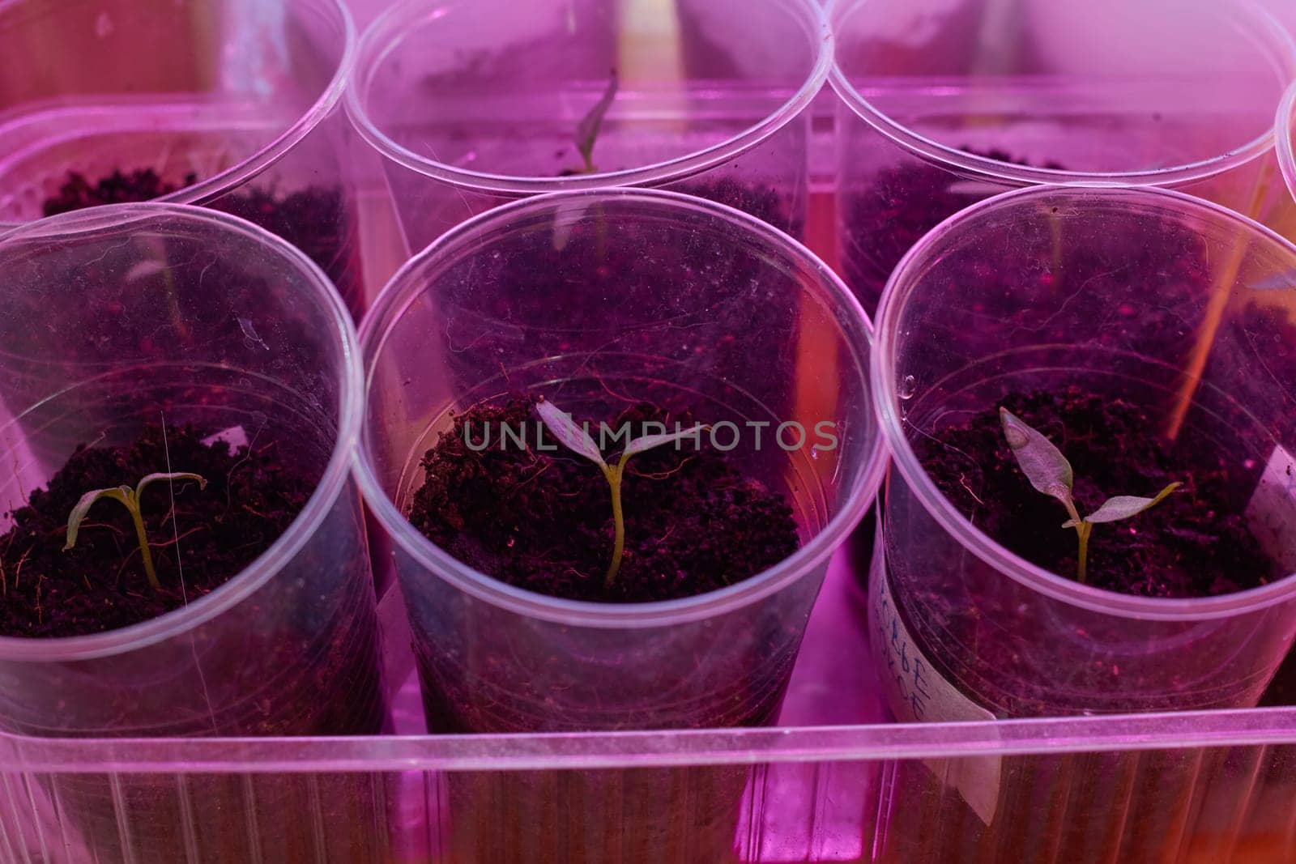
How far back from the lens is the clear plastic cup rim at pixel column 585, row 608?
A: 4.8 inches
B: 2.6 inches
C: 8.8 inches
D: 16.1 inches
C
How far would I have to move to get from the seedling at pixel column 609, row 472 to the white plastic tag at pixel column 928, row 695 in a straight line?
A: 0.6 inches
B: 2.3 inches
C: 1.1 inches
B
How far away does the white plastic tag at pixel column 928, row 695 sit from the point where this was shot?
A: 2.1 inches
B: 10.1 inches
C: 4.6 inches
B
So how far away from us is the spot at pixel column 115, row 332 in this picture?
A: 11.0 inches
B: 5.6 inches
A
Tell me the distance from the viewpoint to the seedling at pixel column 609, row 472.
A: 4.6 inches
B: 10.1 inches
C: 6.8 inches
B
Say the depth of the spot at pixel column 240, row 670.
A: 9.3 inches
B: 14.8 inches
A
